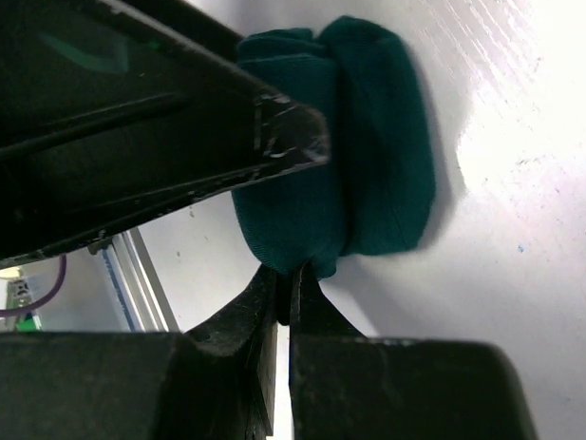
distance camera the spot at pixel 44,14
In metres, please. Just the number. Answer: 0.070
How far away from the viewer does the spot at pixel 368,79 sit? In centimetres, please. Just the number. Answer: 12.2
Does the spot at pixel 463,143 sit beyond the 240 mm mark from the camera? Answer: Nope.
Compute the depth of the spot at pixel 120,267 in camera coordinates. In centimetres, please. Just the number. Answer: 33.9
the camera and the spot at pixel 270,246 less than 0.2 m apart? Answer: Yep.
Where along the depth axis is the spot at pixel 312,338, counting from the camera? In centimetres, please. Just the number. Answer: 3.4
